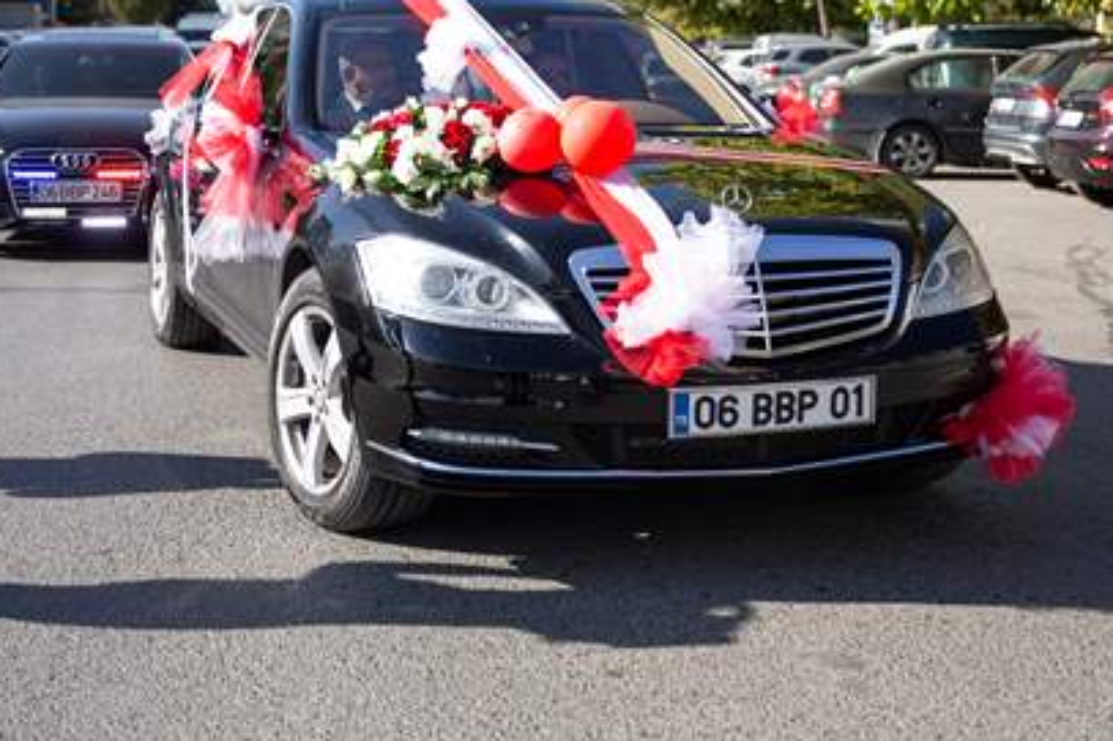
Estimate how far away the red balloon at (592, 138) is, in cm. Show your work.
Edge pixels: (597, 98), (597, 179)
Real size ≈ 23.2 cm
Size in pixels = 179 - 98 = 81 px
Focal length ≈ 1710 px
Distance from the camera = focal length · real size / size in pixels = 1710 · 23.2 / 81 = 489.8 cm
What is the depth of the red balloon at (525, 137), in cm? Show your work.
Edge pixels: (497, 141), (560, 141)
Real size ≈ 18.3 cm
Size in pixels = 560 - 497 = 63 px
Distance from the camera = focal length · real size / size in pixels = 1710 · 18.3 / 63 = 496.7 cm
